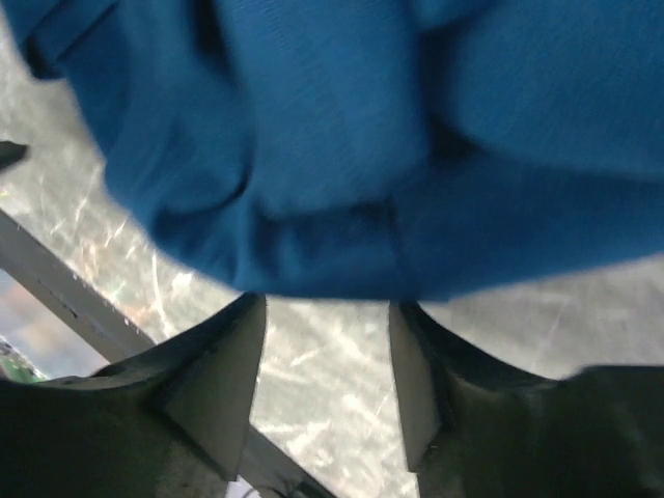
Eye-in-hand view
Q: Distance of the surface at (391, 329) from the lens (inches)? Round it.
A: 5 in, roughly.
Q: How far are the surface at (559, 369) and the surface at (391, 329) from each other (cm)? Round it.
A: About 6 cm apart.
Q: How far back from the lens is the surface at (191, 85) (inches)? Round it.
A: Its depth is about 5 in.
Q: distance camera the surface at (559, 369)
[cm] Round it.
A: It's about 14 cm away.
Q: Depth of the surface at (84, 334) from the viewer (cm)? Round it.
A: It's 42 cm away.
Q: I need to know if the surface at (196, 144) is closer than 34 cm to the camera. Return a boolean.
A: True
